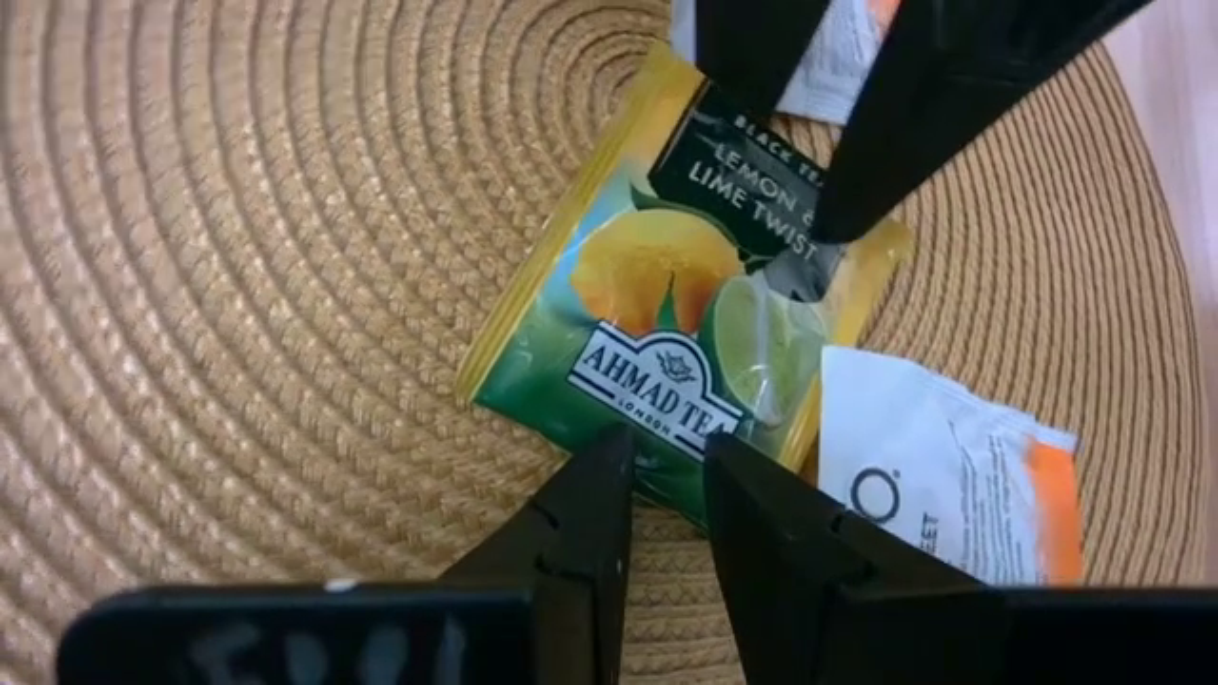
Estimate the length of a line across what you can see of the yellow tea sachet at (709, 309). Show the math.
Real size ≈ 5.4 cm
Edge pixels: (553, 215), (817, 375)
Apparent size = √((817 - 553)² + (375 - 215)²) = 309 px
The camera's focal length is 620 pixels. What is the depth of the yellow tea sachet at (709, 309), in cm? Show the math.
Depth = focal length × real size / apparent size = 620 × 5.4 / 309 = 10.8 cm
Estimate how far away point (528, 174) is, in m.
0.102
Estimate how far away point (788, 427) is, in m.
0.107
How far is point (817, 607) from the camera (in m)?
0.062
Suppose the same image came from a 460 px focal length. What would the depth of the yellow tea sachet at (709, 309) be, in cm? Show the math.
Depth = focal length × real size / apparent size = 460 × 5.4 / 309 = 8.0 cm
